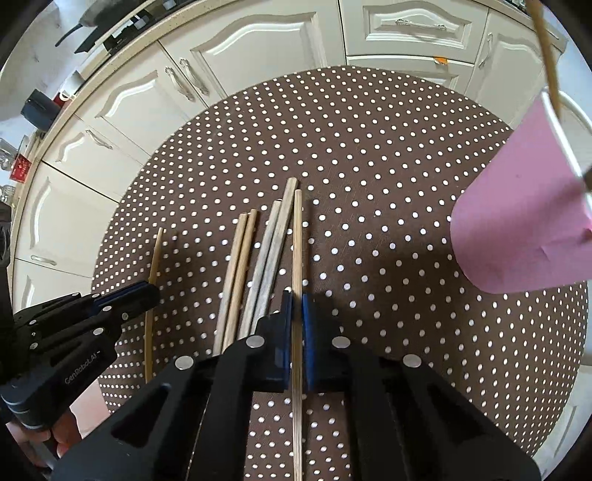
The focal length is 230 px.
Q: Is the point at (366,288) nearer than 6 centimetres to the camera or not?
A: no
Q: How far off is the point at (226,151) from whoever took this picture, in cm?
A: I'd estimate 18.2 centimetres.
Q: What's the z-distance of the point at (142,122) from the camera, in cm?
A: That's 52.4 centimetres.
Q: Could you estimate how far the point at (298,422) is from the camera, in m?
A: Approximately 0.109 metres.
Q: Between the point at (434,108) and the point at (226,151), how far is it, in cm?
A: About 19.1 centimetres, straight-line.
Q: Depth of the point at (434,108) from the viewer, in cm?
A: Estimated at 14.9 centimetres.
